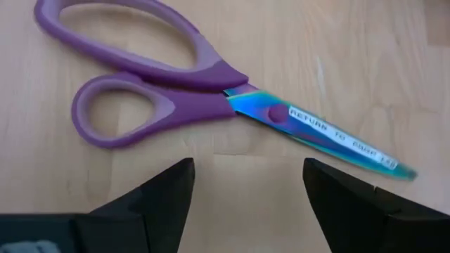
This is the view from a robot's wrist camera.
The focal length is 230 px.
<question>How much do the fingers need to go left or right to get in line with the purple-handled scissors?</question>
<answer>30 mm left.</answer>
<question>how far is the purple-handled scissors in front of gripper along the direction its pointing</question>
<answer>8 mm.</answer>
